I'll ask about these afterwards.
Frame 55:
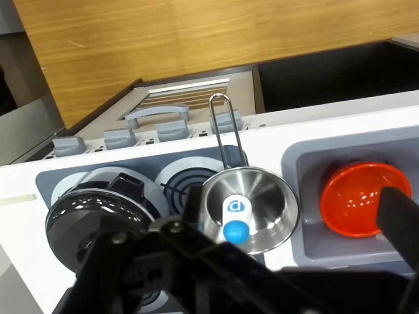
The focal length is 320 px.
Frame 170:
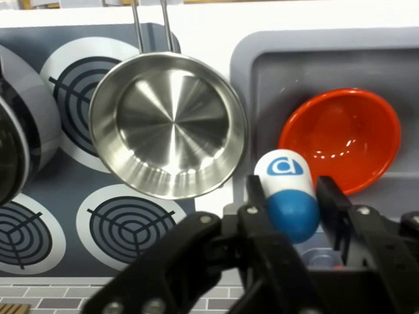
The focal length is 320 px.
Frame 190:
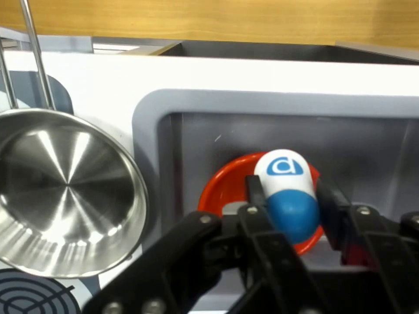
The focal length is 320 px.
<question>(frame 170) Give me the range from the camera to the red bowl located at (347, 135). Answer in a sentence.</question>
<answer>The red bowl located at (347, 135) is at a depth of 31.6cm.</answer>
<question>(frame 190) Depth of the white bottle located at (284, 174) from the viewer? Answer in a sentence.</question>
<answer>The distance from the camera to the white bottle located at (284, 174) is 16.3cm.</answer>
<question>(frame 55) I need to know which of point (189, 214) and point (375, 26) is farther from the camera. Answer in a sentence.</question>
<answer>Of point (189, 214) and point (375, 26), the one sitting further away is point (375, 26).</answer>
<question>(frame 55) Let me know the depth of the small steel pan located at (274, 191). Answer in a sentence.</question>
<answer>The range from the camera to the small steel pan located at (274, 191) is 36.9cm.</answer>
